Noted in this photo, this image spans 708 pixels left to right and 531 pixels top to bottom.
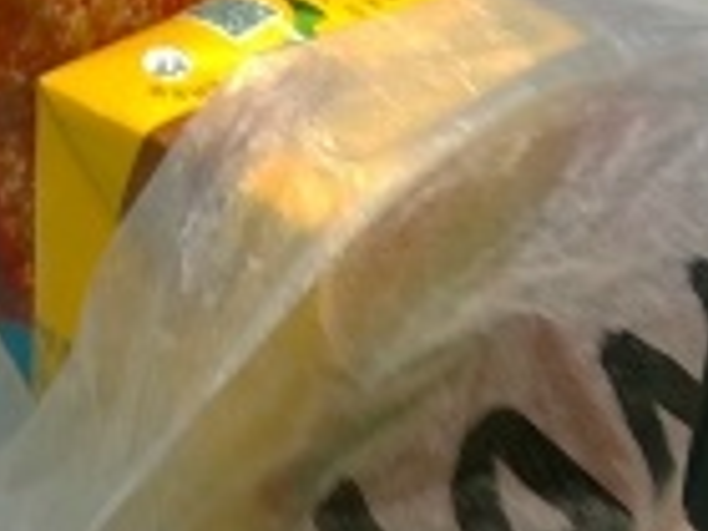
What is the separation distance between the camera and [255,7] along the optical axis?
14.1cm

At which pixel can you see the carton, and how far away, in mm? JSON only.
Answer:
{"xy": [225, 73], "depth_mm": 128}

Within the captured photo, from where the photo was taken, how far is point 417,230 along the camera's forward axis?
0.12 m

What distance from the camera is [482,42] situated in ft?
0.41

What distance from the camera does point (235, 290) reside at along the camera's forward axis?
10.3 cm

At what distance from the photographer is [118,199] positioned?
0.404 feet

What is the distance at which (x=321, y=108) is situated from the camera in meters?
0.12

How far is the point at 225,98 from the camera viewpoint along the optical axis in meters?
0.12

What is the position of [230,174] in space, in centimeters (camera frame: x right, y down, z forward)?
(-1.3, -0.9, 11.6)

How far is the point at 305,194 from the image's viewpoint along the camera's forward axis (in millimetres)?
112
